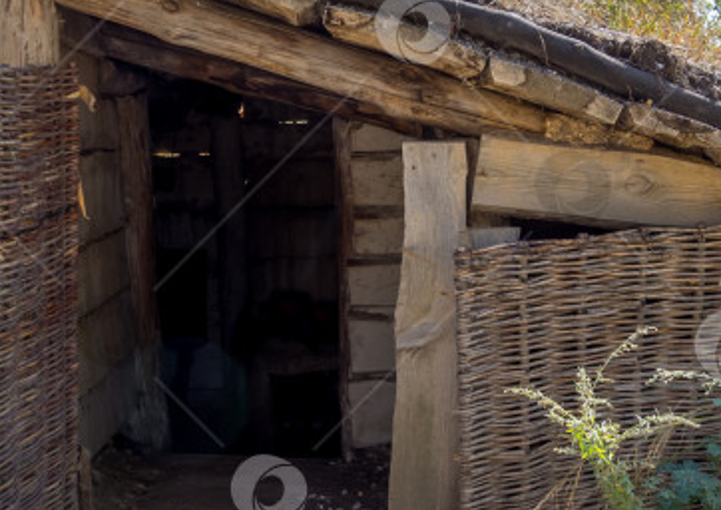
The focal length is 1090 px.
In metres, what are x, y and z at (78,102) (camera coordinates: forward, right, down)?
(5.61, -1.42, -0.76)

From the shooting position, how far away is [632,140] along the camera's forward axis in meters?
4.84

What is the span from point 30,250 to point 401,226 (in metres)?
2.81

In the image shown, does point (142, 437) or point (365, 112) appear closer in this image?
point (365, 112)

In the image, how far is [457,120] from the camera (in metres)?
5.01

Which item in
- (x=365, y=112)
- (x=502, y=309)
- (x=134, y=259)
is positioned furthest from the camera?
(x=134, y=259)

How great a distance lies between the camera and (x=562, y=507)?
470 cm

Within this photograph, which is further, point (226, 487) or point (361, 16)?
point (226, 487)

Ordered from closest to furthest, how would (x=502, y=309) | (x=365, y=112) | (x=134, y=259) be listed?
(x=502, y=309) < (x=365, y=112) < (x=134, y=259)

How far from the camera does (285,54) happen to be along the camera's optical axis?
5.06 metres

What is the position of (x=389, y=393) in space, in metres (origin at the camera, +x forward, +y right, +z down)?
(6.89, 0.19, 0.89)

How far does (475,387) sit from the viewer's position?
4.59 m

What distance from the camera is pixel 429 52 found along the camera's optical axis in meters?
4.66

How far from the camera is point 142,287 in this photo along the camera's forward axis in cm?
696

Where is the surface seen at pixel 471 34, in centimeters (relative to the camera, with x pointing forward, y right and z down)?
(473, 47, -93)

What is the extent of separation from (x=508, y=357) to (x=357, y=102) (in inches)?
62.0

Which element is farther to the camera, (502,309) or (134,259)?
(134,259)

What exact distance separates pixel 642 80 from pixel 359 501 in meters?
2.89

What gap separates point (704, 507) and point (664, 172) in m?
1.53

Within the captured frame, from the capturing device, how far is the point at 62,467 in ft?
16.3

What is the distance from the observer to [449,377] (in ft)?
15.9

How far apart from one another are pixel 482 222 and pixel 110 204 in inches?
98.1

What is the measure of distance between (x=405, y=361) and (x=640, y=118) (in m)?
1.45
